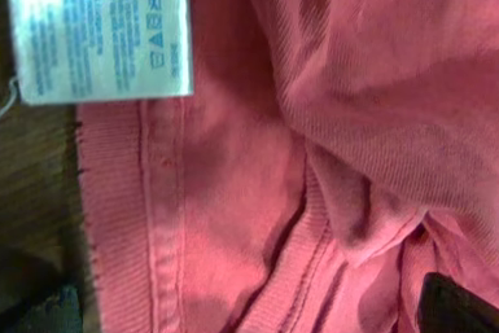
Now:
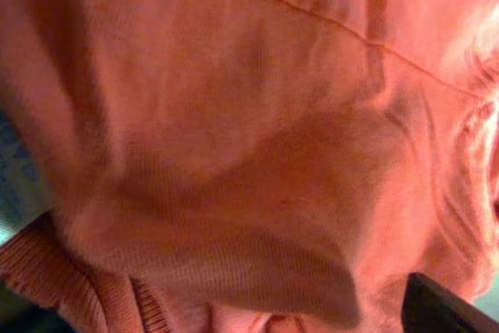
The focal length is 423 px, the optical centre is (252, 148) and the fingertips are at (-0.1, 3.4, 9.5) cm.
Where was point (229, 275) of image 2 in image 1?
[404, 158]
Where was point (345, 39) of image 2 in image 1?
out of view
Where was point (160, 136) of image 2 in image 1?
[356, 36]
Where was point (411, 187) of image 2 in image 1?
out of view
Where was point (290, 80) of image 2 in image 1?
[470, 12]
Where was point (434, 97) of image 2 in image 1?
out of view
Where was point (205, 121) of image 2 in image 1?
[391, 33]
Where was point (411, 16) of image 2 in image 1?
out of view
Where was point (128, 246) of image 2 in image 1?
[326, 116]
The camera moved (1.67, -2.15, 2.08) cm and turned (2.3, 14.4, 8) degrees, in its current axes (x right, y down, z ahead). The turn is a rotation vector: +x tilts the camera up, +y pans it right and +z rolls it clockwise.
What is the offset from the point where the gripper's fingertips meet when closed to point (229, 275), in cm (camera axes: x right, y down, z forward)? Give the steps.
In image 1: (404, 158)
Lens distortion: small
With the camera's turn undone = (404, 158) rotated by (-2.3, -14.4, -8) degrees = (293, 161)
Shift in y = 161 - 275 = -114 px
Pixels from centre = 161 - 148 = 13 px
Depth = (focal length × move down - pixels from centre × move ahead) / shift = (423 × (-2.15) - 13 × 2.08) / (-114) = (-909.45 - 27.04) / (-114) = -936.49 / (-114) = 8.2 cm
Right of the camera = (x - centre x) × depth / focal length = (229 - 252) × 8.2 / 423 = -0.4 cm
Down from the camera = (y - centre y) × depth / focal length = (275 - 148) × 8.2 / 423 = 2.5 cm
From the fingertips = (right, down, depth) - fingertips = (-0.4, 2.5, 8.2) - (-0.1, 3.4, 9.5) = (-0.3, -0.9, -1.3) cm
If I closed now, would that point be between the fingertips? maybe
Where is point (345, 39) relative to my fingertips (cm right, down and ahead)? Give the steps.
In image 1: out of view, so can't triangulate
Estimated depth ≈ 12.6 cm
Right of the camera = (x - centre x) × depth / focal length = (345 - 252) × 12.6 / 423 = 2.8 cm
Down from the camera = (y - centre y) × depth / focal length = (39 - 148) × 12.6 / 423 = -3.2 cm
From the fingertips = (right, down, depth) - fingertips = (2.8, -3.2, 12.6) - (-0.1, 3.4, 9.5) = (2.9, -6.6, 3.1) cm
If I closed now, would that point be between the fingertips? no
